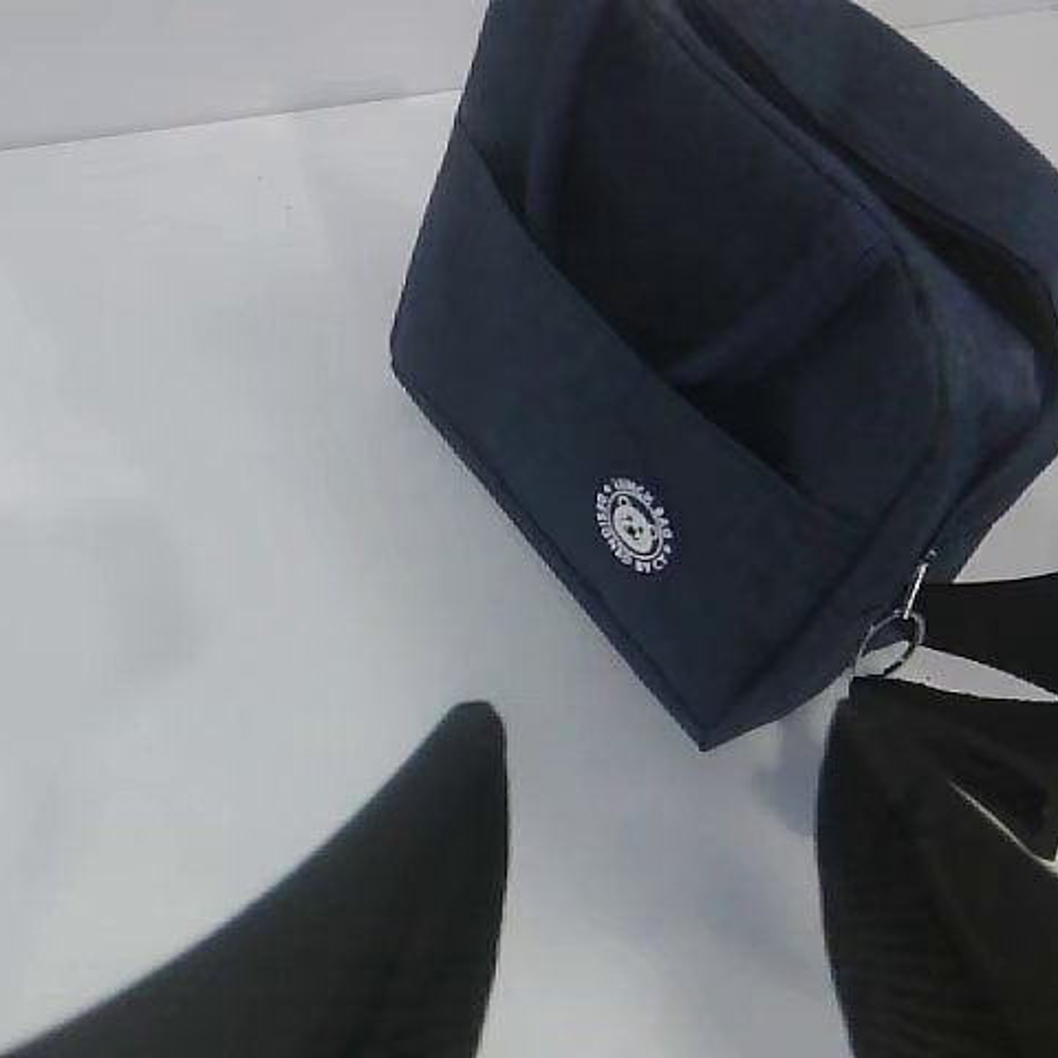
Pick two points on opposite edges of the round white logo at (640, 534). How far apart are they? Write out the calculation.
Physical size ~ 3.3 cm
Endpoints: (607, 484), (662, 567)
Apparent size = sqrt((662 - 607)**2 + (567 - 484)**2) = 100 px
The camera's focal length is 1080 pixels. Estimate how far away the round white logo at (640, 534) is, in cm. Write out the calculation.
Depth = focal length * physical size / apparent size = 1080 * 3.3 / 100 = 35.6 cm
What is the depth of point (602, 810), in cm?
37.3
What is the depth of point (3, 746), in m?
0.338
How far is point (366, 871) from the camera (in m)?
0.083
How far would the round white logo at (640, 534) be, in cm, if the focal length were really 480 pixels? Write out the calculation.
Depth = focal length * physical size / apparent size = 480 * 3.3 / 100 = 15.8 cm
